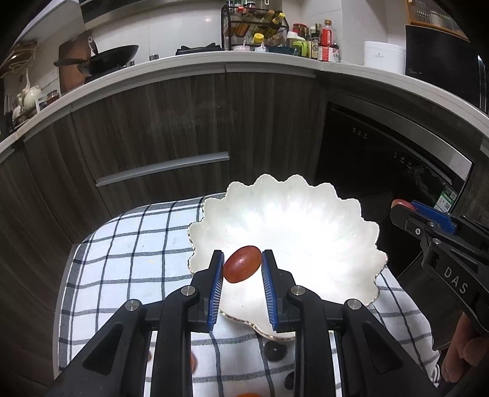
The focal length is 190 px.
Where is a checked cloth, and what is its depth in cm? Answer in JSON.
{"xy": [128, 244], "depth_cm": 30.5}
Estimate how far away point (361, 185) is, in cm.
56.6
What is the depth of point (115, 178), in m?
0.634
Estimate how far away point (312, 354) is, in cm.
4.0
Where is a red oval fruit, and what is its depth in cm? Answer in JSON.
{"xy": [242, 265], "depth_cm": 11.1}
